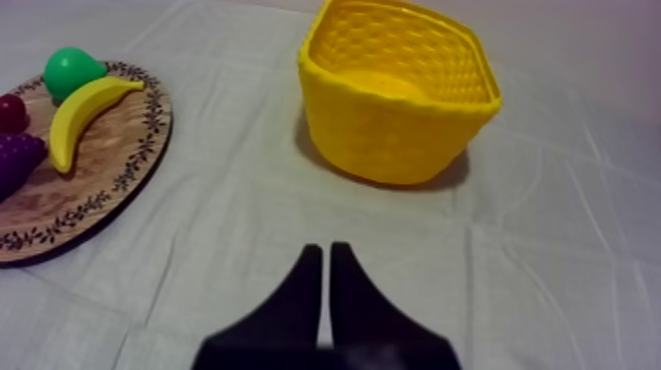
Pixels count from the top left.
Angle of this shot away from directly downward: 42 deg
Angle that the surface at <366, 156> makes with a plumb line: 7 deg
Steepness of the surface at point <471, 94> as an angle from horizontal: 75 deg
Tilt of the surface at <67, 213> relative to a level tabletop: 9 deg
